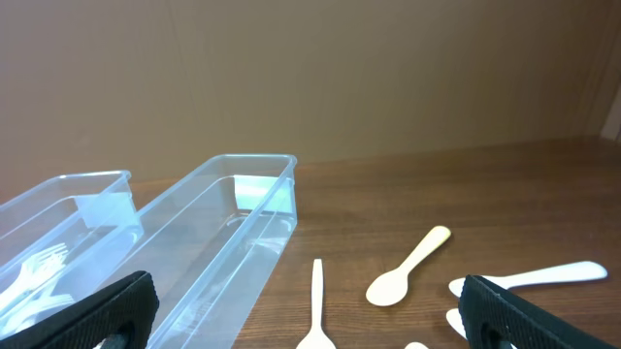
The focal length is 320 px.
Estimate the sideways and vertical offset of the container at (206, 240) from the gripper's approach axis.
left by 5.5 in and down by 7.4 in
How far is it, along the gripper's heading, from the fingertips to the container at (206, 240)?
around 10.9 in
